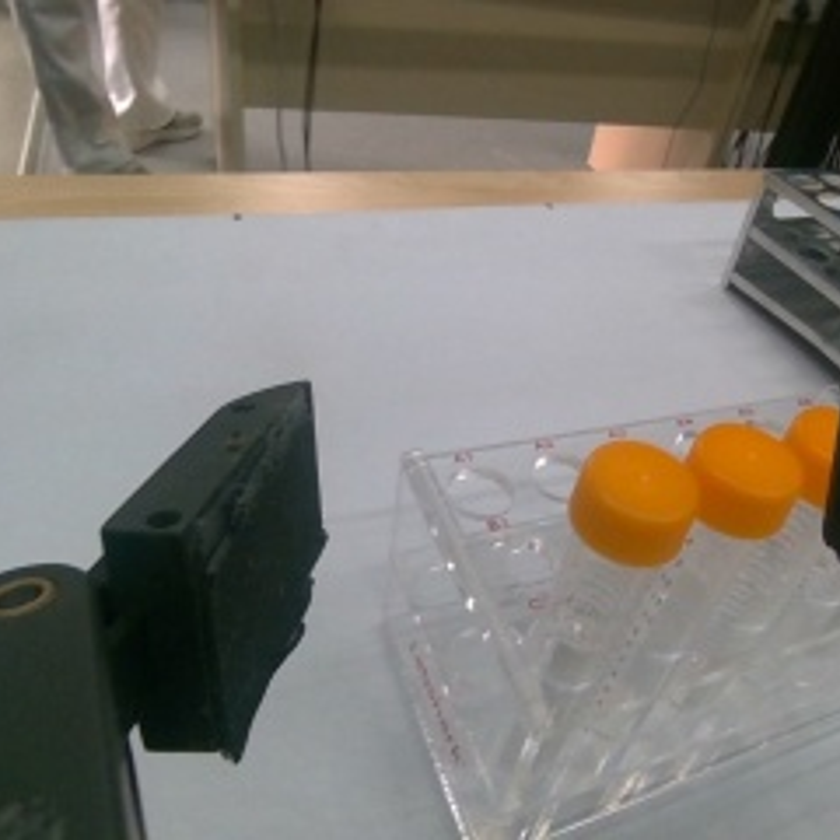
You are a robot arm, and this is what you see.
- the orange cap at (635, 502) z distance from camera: 13 cm.
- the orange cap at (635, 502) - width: 2 cm.
